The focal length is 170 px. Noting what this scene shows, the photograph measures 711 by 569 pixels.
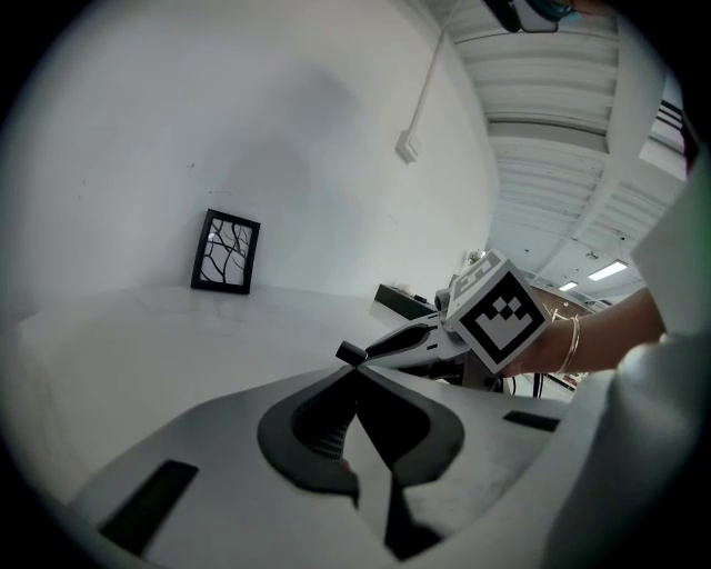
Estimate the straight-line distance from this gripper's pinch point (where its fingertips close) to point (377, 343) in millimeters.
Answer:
108

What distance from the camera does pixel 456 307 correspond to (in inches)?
4.44

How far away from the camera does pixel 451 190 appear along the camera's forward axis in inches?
31.24

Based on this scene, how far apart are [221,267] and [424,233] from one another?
31.21 inches

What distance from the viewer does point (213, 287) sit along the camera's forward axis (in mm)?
258

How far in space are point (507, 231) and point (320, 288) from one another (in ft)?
13.026

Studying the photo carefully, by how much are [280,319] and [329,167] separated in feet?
1.239

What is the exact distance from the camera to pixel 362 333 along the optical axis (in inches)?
13.14

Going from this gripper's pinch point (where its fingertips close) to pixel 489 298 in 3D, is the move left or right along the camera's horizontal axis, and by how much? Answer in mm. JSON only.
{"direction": "right", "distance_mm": 86}

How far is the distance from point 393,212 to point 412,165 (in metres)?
0.217

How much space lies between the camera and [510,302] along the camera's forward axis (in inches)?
3.60

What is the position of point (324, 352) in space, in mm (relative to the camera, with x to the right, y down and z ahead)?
(-42, 99, 233)

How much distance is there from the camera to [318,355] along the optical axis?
0.222m

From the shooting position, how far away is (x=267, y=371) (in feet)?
0.521

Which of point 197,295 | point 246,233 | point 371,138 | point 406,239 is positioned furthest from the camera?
point 406,239

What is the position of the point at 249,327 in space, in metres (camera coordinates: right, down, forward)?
(-0.151, 0.061, 0.217)

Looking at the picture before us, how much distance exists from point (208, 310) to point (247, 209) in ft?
0.720

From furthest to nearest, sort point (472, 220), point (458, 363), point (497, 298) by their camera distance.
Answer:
point (472, 220) > point (458, 363) > point (497, 298)

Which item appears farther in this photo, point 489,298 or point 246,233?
point 246,233

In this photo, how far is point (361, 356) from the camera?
0.196 m

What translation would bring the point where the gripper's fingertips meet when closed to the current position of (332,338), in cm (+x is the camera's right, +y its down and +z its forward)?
(-4.4, 3.8, 16.8)

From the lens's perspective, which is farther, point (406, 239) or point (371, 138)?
point (406, 239)

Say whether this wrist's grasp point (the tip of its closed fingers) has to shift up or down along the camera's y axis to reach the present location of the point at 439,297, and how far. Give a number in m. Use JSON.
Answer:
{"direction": "up", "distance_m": 0.040}

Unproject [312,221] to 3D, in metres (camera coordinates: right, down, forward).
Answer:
(-0.105, -0.161, 0.404)

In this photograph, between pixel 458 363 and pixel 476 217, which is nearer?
pixel 458 363

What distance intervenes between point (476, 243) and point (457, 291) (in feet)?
5.807

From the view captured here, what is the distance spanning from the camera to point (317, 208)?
398 millimetres
